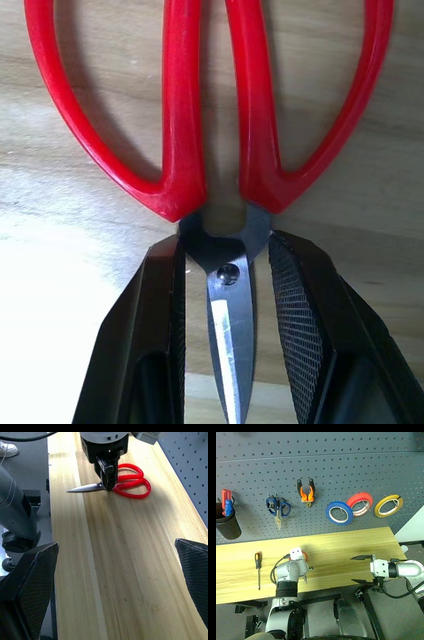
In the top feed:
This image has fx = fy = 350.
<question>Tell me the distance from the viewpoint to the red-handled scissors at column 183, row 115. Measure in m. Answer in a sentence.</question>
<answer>The red-handled scissors at column 183, row 115 is at a depth of 0.093 m.</answer>
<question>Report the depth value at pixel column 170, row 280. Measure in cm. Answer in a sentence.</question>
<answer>The z-distance from the camera to pixel column 170, row 280 is 7.4 cm.</answer>
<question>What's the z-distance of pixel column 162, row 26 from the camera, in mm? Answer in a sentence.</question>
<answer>Pixel column 162, row 26 appears at a camera distance of 96 mm.</answer>
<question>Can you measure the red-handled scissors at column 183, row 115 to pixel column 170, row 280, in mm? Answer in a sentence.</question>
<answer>The red-handled scissors at column 183, row 115 and pixel column 170, row 280 sit about 45 mm from each other.</answer>
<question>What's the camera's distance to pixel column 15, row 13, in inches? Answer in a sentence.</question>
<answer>In camera coordinates, pixel column 15, row 13 has a depth of 3.6 in.</answer>
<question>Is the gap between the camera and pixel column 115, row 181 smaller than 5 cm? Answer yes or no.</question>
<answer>no</answer>
